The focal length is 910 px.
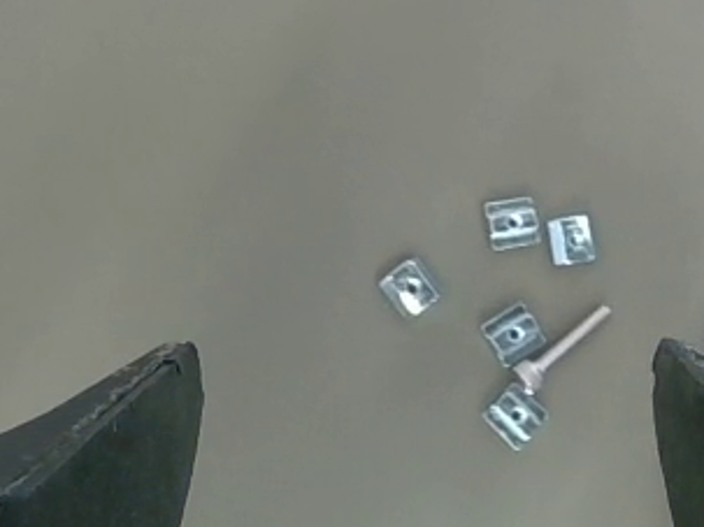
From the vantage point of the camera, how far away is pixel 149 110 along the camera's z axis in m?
0.370

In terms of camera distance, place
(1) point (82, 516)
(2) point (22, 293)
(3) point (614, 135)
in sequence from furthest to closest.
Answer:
(3) point (614, 135)
(2) point (22, 293)
(1) point (82, 516)

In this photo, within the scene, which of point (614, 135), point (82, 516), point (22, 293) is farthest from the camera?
point (614, 135)

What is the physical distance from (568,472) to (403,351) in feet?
0.269

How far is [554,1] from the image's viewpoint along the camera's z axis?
386 mm

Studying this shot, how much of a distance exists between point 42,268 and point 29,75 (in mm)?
78

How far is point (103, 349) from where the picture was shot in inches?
14.03

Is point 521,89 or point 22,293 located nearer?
point 22,293

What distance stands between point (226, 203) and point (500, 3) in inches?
5.70

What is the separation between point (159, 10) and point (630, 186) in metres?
0.209

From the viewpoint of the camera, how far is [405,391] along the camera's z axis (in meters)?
0.361

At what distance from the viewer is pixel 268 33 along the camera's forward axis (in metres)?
0.377

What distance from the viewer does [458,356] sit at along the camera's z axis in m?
0.364

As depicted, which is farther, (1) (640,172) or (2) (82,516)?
(1) (640,172)

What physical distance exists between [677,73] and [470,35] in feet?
0.304

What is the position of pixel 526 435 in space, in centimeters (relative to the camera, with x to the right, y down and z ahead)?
(6.9, 6.8, 35.7)

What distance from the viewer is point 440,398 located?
0.361 meters

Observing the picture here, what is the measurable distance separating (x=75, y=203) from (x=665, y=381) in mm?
276

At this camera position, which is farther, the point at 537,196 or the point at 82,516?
the point at 537,196

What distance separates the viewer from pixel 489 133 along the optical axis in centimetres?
37.7

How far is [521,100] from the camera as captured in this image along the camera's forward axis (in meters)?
0.380

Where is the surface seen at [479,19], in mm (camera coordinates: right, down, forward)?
(55, -104, 383)

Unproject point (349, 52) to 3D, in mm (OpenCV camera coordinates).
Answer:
(0, -88, 378)
